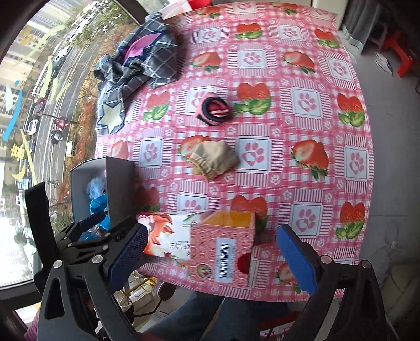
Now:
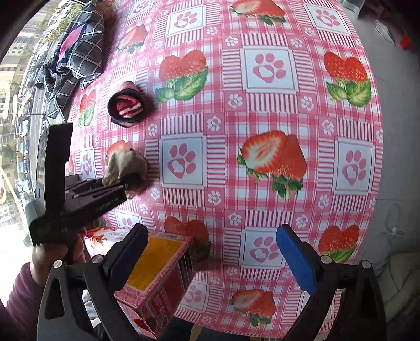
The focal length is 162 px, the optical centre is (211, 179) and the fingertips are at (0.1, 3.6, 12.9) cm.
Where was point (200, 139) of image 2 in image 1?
[267, 141]
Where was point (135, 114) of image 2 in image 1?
[223, 116]
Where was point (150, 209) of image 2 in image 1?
[220, 190]
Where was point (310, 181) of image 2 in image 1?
[331, 170]
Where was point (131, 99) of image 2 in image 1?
[222, 105]
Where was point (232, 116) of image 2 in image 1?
[287, 129]
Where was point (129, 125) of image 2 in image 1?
[213, 124]
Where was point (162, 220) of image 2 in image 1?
[230, 199]
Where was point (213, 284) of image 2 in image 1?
[262, 259]
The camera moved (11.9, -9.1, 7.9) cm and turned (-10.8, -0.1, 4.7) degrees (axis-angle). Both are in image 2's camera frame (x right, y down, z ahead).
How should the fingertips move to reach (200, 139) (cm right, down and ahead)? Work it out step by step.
In image 1: (267, 141)
Lens distortion: too large to triangulate
Depth ~ 20.7 cm
Right of the camera = (x - centre x) * depth / focal length = (200 - 211) * 20.7 / 162 = -1.4 cm
Down from the camera = (y - centre y) * depth / focal length = (139 - 179) * 20.7 / 162 = -5.1 cm
Offset = (right, down, depth) - fingertips = (-1.4, -5.1, 20.7) - (0.1, 3.6, 12.9) = (-1.5, -8.7, 7.8) cm
Is that point where the fingertips would close? no
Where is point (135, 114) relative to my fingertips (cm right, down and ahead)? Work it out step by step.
In image 1: (223, 116)
Lens distortion: too large to triangulate
Depth ~ 19.7 cm
Right of the camera ~ -10.8 cm
Down from the camera ~ -9.1 cm
Offset = (right, down, depth) - fingertips = (-10.8, -9.1, 19.7) - (0.1, 3.6, 12.9) = (-10.9, -12.7, 6.8) cm
Is that point where the fingertips would close? no
